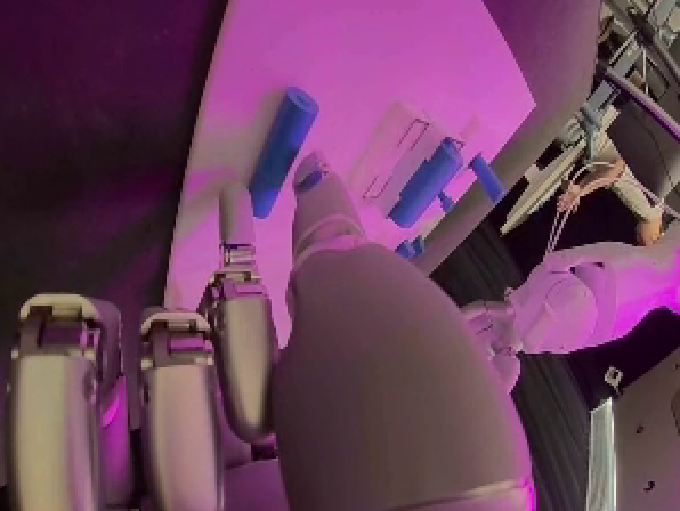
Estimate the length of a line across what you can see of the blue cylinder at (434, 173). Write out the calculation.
Actual size ≈ 6.0 cm
Opposite edges: (396, 220), (457, 146)
Apparent size = √((457 − 396)² + (220 − 146)²) = 96 px
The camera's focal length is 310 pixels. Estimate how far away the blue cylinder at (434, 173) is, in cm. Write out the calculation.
Depth = focal length × actual size ÷ apparent size = 310 × 6.0 ÷ 96 = 19.4 cm
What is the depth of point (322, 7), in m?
0.09
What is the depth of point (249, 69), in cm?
9.9
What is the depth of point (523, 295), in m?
0.36
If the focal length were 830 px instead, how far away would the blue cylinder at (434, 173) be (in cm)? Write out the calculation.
Depth = focal length × actual size ÷ apparent size = 830 × 6.0 ÷ 96 = 51.9 cm
